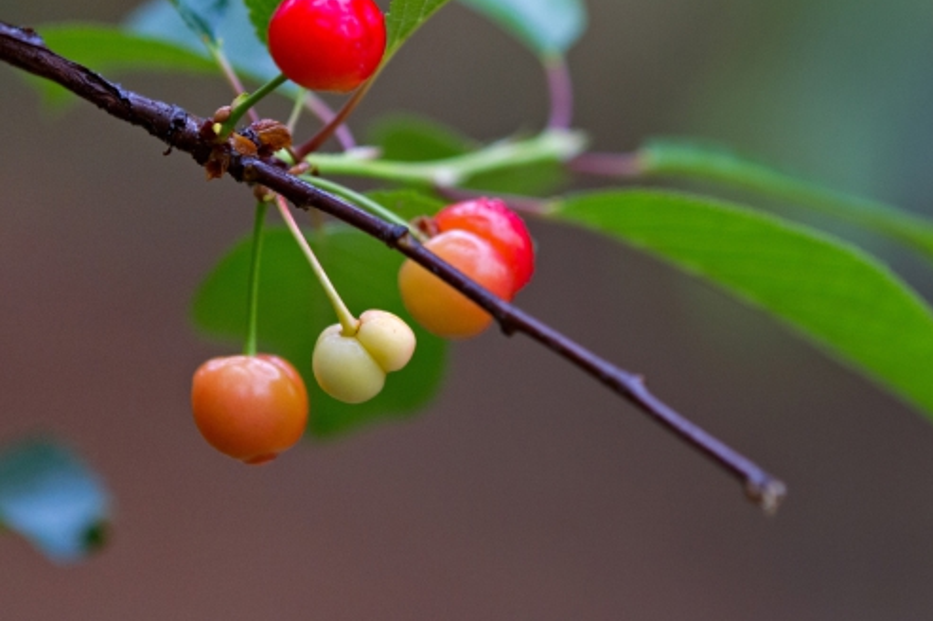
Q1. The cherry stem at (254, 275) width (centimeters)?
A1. Just about 0.1 cm.

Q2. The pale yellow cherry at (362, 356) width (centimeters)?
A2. Just about 0.8 cm.

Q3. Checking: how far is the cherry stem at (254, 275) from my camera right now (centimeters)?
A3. Looks like 16.2 cm.

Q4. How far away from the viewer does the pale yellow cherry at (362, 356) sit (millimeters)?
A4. 153 mm, roughly.

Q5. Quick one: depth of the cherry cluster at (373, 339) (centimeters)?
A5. 15.4 cm, roughly.

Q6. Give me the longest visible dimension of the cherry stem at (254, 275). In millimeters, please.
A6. It measures roughly 16 mm.

